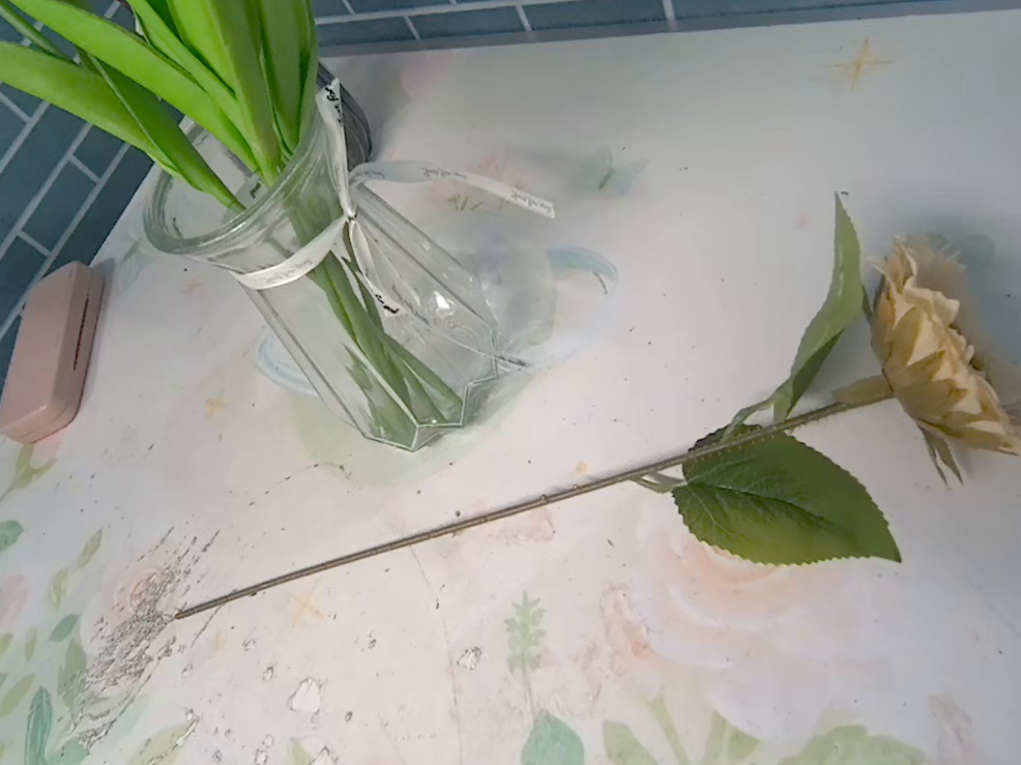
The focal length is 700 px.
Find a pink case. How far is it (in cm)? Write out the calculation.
Pixel: (61, 311)
Edges: (30, 442), (76, 263)
Span in pixels = sqrt((76 - 30)^2 + (442 - 263)^2) = 185 px
True span: about 16.0 cm
Distance from the camera = focal length * true span / span in pixels = 700 * 16.0 / 185 = 60.5 cm
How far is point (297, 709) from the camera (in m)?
0.383
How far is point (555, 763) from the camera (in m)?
0.314
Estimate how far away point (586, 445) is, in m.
0.373
